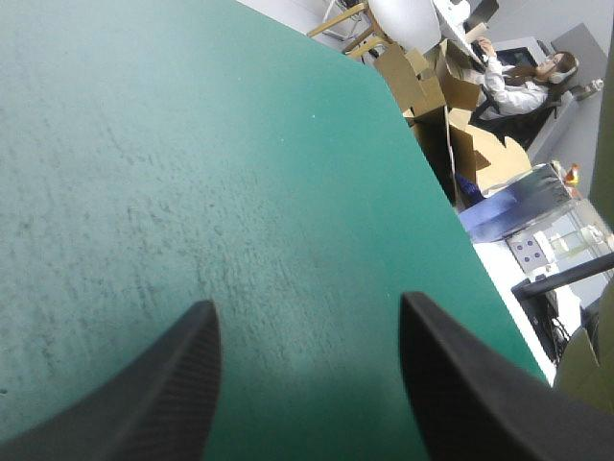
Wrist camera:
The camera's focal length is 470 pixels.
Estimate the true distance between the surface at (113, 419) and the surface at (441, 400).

6.2 centimetres

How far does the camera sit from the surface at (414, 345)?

10.9 centimetres

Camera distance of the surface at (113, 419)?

7.0 centimetres

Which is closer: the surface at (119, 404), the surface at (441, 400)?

the surface at (119, 404)

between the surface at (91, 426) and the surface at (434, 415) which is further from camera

the surface at (434, 415)

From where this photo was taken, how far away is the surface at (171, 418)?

8.2 centimetres

